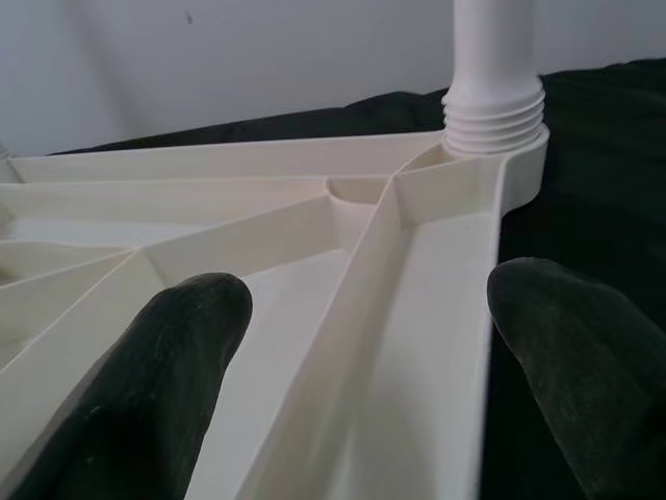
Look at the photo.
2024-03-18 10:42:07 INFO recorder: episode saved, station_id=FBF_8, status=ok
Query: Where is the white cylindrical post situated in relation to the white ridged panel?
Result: The white cylindrical post stands upright on a corner of the white ridged panel.
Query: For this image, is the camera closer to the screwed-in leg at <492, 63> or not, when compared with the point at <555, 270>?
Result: No
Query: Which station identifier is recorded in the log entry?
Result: The station identifier recorded in the log entry is FBF_8.
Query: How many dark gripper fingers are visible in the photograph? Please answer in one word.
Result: Two
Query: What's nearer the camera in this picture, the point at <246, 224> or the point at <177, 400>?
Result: The point at <177, 400>
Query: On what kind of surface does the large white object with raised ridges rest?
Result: A dark cloth
